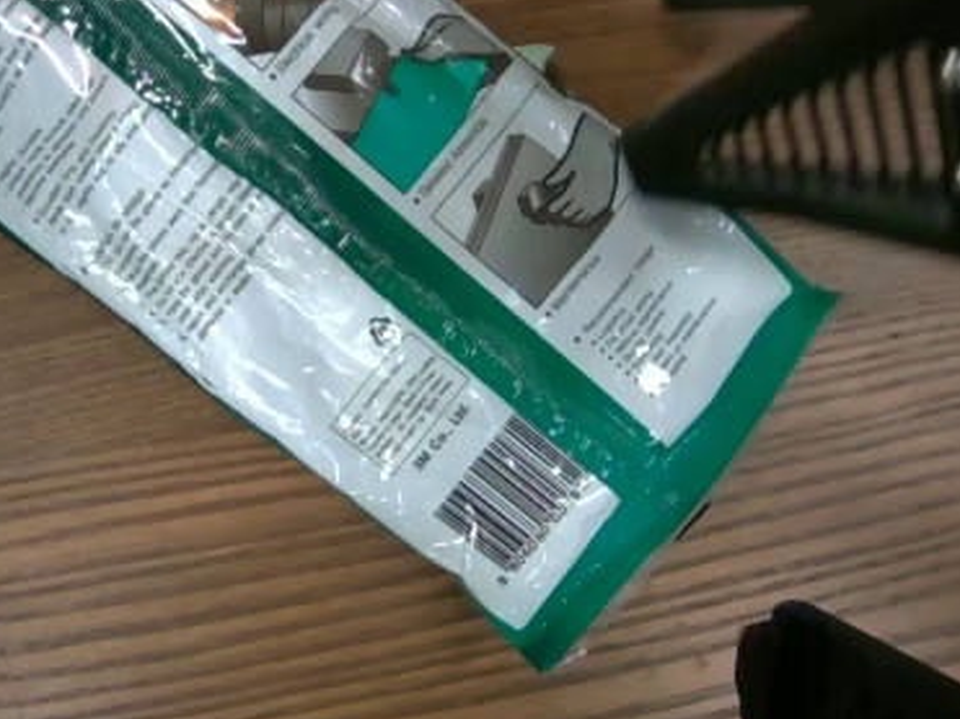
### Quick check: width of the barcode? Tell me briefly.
Side to side, the width of the barcode is about 34 mm.

